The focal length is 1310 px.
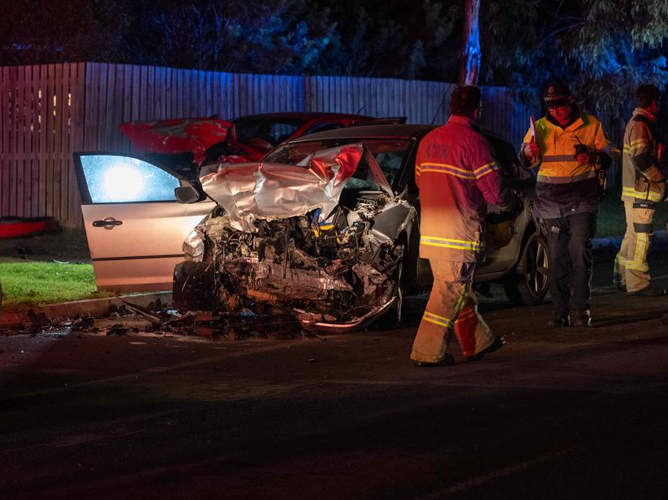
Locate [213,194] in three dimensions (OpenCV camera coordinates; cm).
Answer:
(-96, -44, 1036)

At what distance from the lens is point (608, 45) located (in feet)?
88.1

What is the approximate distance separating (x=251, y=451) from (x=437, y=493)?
1164 mm

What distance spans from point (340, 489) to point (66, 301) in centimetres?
658

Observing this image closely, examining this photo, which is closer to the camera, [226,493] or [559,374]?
[226,493]

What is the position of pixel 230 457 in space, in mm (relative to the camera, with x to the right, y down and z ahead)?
(-486, 972, 6136)

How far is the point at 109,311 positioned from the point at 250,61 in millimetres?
15828

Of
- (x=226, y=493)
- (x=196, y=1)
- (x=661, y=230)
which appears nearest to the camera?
(x=226, y=493)

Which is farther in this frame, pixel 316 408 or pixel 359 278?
pixel 359 278

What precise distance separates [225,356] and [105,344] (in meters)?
1.24

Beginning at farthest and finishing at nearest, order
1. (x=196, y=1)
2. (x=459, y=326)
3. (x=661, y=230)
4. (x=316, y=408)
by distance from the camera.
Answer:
(x=196, y=1) > (x=661, y=230) > (x=459, y=326) > (x=316, y=408)

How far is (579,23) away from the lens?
27.5 m

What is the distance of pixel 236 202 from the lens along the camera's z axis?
1030cm

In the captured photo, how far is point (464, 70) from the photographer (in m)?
24.5

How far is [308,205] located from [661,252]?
29.0ft

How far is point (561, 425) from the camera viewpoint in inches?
263

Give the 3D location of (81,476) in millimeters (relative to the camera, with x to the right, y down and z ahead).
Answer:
(-1128, 1012, 5851)

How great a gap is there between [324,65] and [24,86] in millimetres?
11284

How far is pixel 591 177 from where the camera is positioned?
34.1 feet

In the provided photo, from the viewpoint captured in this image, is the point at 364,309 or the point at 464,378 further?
the point at 364,309

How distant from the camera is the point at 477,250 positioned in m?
8.61

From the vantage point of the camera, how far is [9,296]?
11832 millimetres

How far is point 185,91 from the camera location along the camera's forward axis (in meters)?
20.9
